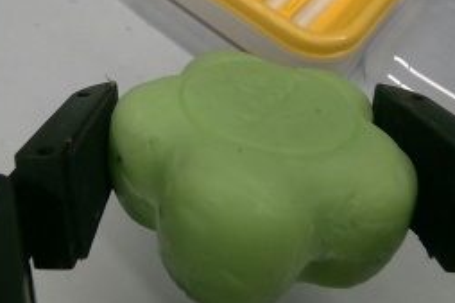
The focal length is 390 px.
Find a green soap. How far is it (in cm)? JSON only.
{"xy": [260, 171], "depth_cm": 6.4}
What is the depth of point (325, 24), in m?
0.189
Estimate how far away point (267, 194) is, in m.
0.061
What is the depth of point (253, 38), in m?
0.168
